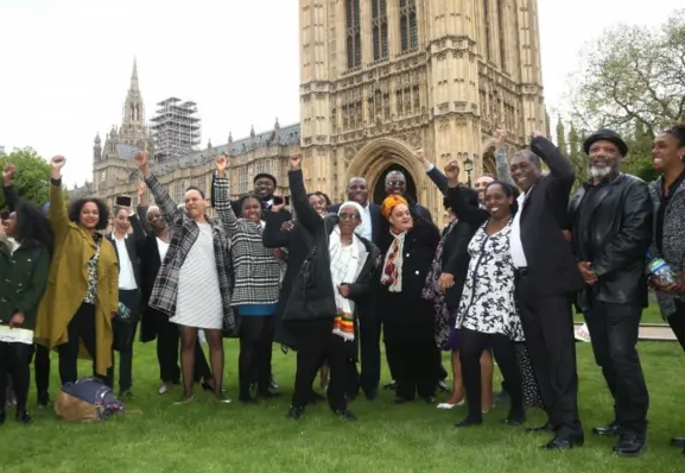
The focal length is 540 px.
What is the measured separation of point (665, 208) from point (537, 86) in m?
33.7

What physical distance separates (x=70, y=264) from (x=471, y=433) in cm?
409

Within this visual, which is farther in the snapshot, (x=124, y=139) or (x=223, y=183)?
(x=124, y=139)

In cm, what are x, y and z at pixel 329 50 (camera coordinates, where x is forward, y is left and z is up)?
(3459, 83, 1175)

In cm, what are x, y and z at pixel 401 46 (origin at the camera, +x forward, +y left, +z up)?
(3268, -354, 1130)

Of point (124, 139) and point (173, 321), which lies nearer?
point (173, 321)

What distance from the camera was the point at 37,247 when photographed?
5.25 metres

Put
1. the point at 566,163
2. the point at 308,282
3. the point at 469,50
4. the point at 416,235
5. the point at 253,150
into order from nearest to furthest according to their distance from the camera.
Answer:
the point at 566,163 < the point at 308,282 < the point at 416,235 < the point at 469,50 < the point at 253,150

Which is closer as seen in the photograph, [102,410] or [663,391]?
[102,410]

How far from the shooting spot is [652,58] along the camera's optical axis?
23.7 meters

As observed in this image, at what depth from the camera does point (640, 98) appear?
23854 millimetres

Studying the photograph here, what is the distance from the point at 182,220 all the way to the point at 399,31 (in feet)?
98.3

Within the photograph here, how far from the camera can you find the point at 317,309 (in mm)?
5002

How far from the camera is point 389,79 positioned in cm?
3207

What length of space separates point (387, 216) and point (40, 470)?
4004 millimetres

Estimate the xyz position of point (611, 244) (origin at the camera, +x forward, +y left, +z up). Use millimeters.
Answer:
(4046, -1996, -58)

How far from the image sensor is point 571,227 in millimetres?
4583

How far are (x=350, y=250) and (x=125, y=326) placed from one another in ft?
9.64

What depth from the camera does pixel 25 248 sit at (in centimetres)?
518

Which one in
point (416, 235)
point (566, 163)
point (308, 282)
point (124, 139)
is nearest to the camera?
point (566, 163)

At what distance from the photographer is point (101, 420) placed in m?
5.03

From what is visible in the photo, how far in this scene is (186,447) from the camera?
4.11m

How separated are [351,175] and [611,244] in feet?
96.0
